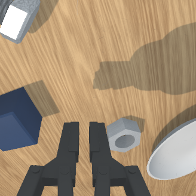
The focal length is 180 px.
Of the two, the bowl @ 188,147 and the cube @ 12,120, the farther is the bowl.
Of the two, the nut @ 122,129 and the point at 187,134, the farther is the point at 187,134.
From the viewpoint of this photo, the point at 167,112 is 19 centimetres away.
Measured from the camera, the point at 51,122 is 18 centimetres away.
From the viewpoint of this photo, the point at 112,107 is 17 centimetres away.
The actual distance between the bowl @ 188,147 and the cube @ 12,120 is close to 22 centimetres.
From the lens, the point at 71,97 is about 16 centimetres away.
